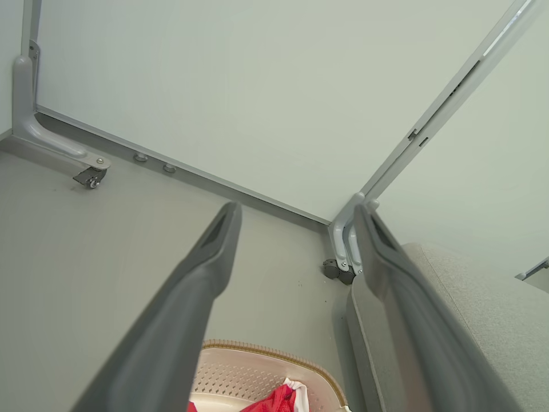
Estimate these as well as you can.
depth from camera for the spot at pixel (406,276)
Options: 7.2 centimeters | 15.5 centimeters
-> 7.2 centimeters
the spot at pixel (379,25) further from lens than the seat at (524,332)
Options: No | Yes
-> Yes
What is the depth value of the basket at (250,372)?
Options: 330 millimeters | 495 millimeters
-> 495 millimeters
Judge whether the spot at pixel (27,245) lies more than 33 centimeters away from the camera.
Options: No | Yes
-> Yes
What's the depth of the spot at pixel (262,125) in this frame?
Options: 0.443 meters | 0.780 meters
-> 0.780 meters
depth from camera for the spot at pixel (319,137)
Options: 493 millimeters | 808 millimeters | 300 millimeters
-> 808 millimeters
